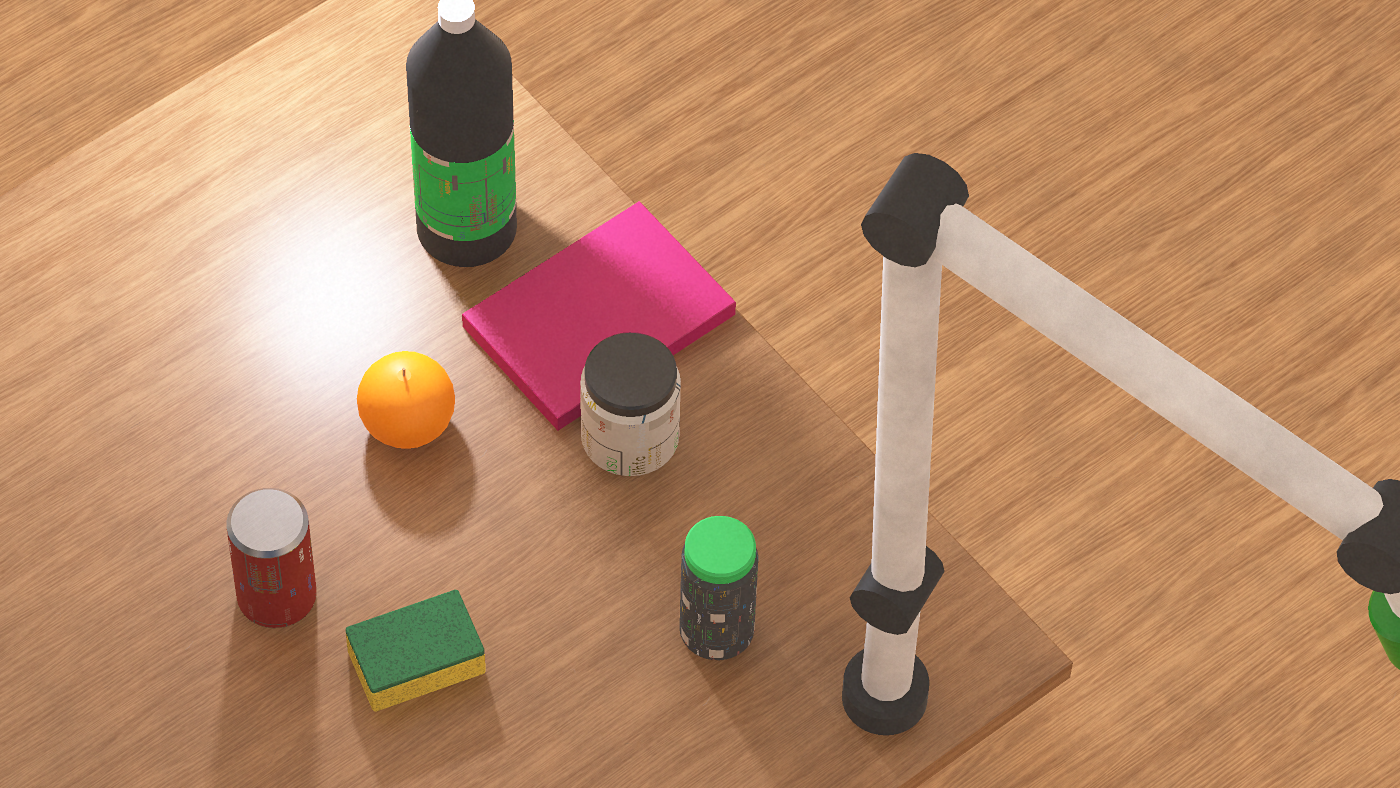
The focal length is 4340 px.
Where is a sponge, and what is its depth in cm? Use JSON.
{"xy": [415, 650], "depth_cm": 352.7}
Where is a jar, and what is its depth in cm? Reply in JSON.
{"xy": [630, 404], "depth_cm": 357.6}
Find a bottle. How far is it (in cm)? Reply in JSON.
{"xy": [462, 138], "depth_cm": 361.7}
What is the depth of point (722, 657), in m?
3.560
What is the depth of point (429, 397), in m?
3.622
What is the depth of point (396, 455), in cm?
367.1
